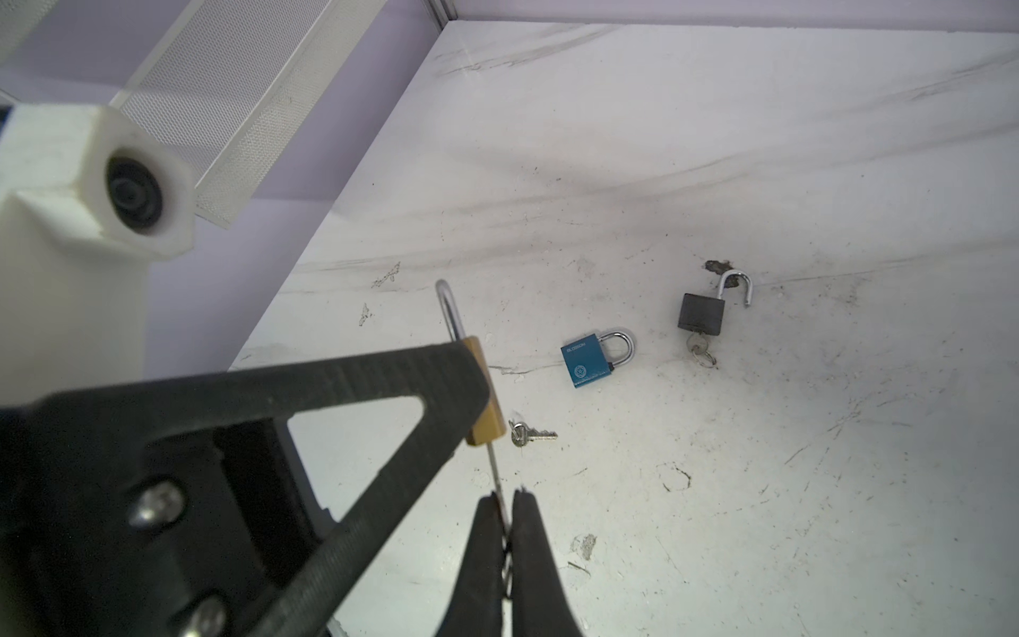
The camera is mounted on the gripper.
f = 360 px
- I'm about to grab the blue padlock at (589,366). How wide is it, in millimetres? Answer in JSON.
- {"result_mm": 37}
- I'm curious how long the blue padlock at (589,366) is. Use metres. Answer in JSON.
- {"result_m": 0.063}
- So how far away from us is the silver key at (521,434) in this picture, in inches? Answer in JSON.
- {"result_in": 13.1}
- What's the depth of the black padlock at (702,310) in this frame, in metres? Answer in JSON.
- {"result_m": 0.305}
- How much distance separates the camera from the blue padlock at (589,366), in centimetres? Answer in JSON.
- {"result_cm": 31.8}
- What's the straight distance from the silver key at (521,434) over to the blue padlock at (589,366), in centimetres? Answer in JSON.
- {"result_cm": 8.7}
